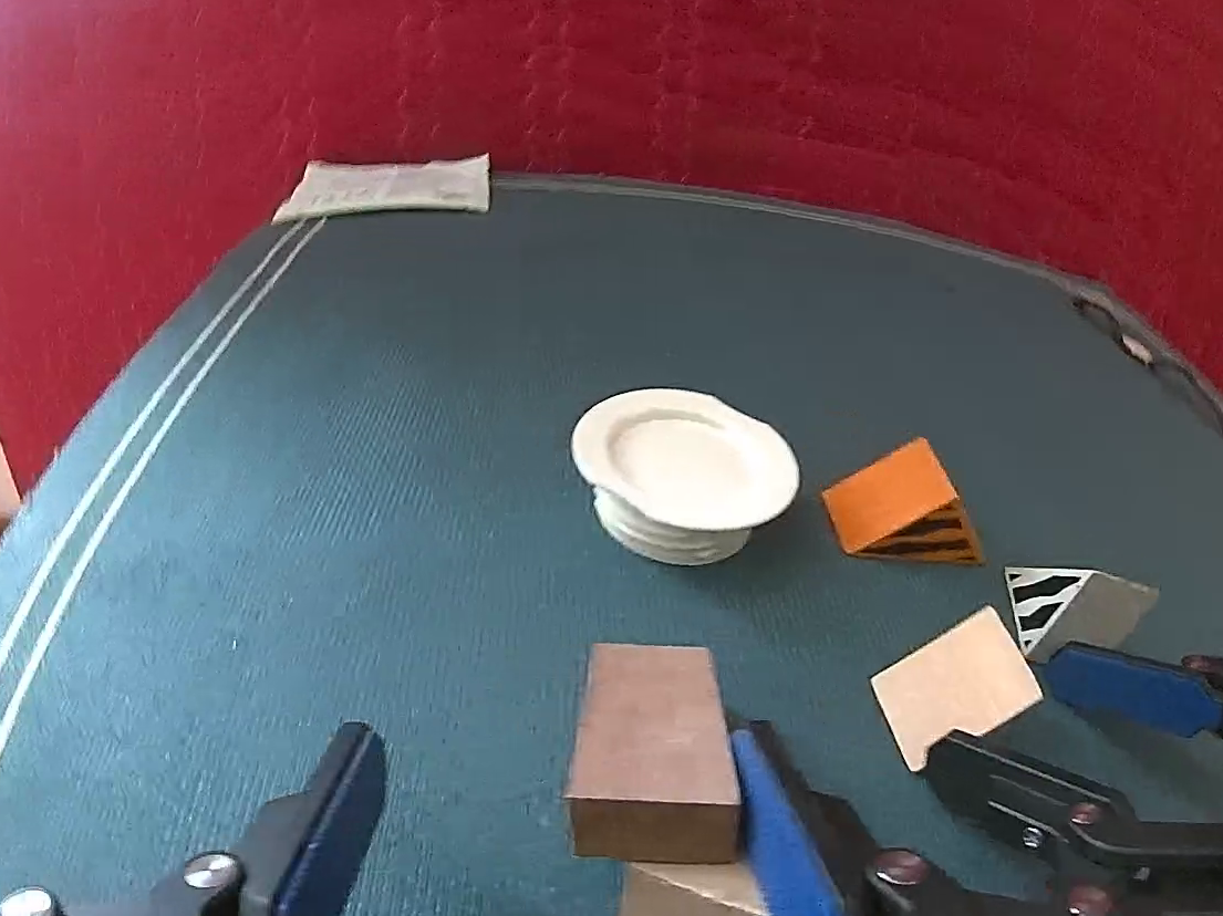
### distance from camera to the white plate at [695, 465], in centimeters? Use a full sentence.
The range from the camera to the white plate at [695, 465] is 19.5 cm.

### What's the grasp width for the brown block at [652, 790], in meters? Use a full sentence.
For the brown block at [652, 790], the width is 0.027 m.

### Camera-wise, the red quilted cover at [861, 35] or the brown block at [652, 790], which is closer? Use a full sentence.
Depth-wise, of the red quilted cover at [861, 35] and the brown block at [652, 790], the nearer is the brown block.

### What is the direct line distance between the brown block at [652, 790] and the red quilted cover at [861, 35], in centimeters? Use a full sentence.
The segment joining the brown block at [652, 790] and the red quilted cover at [861, 35] has a length of 58.6 cm.

